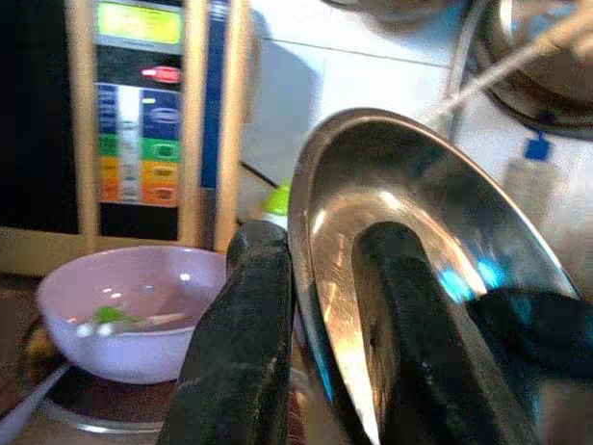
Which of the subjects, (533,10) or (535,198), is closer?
(533,10)

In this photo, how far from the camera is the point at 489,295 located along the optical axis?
178 millimetres

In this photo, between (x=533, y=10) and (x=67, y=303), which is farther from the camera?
(x=533, y=10)

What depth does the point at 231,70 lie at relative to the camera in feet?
1.049

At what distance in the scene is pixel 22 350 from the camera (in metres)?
0.251

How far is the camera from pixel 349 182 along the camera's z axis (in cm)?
16.6

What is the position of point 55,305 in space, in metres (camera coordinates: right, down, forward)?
(-0.152, 0.052, 0.243)

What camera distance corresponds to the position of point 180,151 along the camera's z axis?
0.332m

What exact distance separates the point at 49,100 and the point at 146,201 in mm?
108

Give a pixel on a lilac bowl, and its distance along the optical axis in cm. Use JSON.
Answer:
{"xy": [129, 306], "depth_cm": 29.1}

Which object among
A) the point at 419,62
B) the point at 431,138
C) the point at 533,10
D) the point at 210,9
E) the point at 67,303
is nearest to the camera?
the point at 431,138

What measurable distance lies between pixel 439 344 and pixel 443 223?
0.149m

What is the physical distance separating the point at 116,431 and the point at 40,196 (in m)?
0.213

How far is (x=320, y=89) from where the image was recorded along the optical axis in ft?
1.617

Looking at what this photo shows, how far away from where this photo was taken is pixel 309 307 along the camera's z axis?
0.273 ft

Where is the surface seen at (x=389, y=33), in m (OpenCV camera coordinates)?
(0.115, -0.235, 0.482)

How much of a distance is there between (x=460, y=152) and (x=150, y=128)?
0.247m

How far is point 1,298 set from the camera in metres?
0.335
